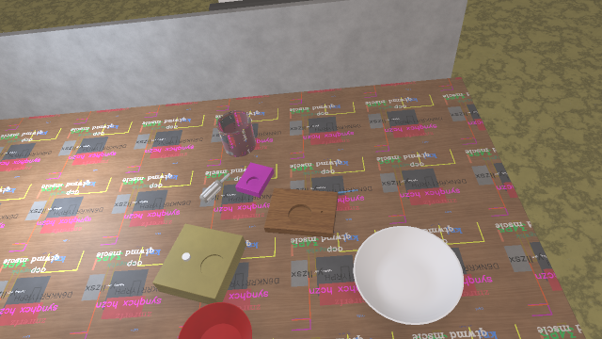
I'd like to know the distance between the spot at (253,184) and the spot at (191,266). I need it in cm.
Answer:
23.6
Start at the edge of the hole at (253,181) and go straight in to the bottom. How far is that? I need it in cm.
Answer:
0.7
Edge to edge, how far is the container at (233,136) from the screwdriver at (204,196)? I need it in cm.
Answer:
6.2
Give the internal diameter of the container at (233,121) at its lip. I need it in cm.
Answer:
7.6
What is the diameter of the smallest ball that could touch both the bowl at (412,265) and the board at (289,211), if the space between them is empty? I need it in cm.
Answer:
6.8
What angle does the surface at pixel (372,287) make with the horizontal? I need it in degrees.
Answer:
30
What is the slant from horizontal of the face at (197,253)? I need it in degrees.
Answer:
0
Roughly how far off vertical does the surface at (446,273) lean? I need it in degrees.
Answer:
54
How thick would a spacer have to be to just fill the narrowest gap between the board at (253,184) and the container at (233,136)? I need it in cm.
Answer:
4.3
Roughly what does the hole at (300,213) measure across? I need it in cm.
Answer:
4.9
